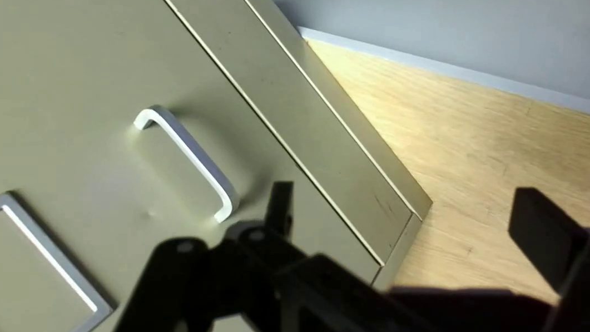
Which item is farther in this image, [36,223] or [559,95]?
[559,95]

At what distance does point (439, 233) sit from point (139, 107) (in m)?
0.375

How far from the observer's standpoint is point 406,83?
43.1 cm

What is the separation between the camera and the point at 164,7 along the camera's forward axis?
1.214 ft

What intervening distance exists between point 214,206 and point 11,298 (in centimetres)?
13.0

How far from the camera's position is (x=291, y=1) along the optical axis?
0.658 meters

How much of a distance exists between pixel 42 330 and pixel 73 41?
7.80 inches

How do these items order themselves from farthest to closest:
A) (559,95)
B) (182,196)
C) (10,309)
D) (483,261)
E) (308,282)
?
(483,261) → (559,95) → (182,196) → (10,309) → (308,282)

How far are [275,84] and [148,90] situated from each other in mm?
133

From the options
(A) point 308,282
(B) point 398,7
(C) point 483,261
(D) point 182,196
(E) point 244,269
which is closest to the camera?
(A) point 308,282

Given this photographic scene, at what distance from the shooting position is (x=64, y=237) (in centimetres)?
24.2

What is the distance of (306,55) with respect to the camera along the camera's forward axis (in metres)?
0.460

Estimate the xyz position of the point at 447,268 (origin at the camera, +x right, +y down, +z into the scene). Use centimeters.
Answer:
(19.9, 13.4, 52.3)

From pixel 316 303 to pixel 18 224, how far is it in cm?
21.2

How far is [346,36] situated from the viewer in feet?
1.706

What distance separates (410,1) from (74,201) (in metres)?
0.639

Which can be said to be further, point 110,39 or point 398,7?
point 398,7

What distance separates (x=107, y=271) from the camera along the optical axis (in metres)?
0.246

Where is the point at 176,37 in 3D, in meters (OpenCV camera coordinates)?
(-0.104, -0.113, 0.363)

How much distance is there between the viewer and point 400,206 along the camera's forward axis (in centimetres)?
44.3

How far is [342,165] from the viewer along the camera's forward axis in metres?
0.418

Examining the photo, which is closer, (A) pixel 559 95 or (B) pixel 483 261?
(A) pixel 559 95

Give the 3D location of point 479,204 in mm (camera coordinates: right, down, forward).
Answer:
(210, 45, 456)
